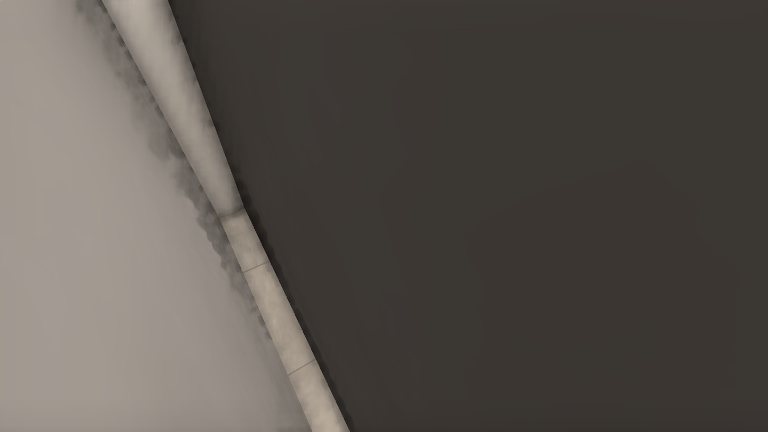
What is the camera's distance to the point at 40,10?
19.2 centimetres

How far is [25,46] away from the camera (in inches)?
5.74

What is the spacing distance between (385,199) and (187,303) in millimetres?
177

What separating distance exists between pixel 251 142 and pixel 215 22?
132 mm

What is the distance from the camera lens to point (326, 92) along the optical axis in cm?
13.6

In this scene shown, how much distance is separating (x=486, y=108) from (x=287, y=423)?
21.63 inches

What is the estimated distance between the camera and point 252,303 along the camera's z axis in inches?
37.20

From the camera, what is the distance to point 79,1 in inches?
13.34

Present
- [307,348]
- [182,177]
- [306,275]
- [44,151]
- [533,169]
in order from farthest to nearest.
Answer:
[307,348] → [182,177] → [306,275] → [44,151] → [533,169]

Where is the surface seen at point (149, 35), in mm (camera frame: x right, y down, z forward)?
(-462, -356, 653)

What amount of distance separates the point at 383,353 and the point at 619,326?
191 mm

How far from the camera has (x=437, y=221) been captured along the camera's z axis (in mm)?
101

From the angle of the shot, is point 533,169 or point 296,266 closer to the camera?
point 533,169

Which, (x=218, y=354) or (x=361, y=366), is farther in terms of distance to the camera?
(x=361, y=366)

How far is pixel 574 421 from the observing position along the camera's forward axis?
3.22 inches

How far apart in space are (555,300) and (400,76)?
0.066 meters

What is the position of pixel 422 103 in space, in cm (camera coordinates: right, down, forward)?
(1.0, -2.9, 8.4)

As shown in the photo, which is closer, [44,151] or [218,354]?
[44,151]

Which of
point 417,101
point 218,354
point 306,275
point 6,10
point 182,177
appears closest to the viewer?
point 417,101

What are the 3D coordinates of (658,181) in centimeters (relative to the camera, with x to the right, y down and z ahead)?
(3.8, -0.5, 4.6)

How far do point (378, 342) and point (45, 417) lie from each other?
0.595 feet

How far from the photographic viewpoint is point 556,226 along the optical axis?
64 mm

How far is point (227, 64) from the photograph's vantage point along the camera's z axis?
321 millimetres
